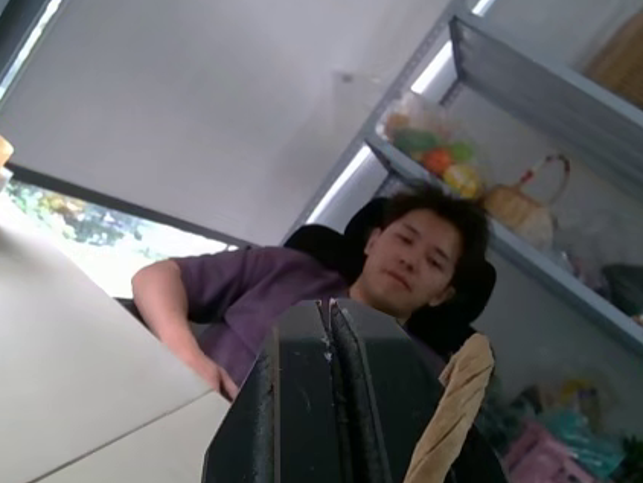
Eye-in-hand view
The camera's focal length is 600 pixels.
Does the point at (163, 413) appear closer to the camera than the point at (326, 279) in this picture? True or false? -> true
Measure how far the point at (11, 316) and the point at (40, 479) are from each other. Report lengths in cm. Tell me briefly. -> Around 18.6 cm.
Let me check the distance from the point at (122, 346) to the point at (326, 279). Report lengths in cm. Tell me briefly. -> ~58.5 cm
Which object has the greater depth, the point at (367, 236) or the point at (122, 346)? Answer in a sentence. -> That would be the point at (367, 236).
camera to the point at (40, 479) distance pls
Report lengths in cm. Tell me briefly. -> Approximately 35.1 cm.
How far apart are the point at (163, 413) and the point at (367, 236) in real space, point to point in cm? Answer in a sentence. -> That's roughly 74.9 cm.
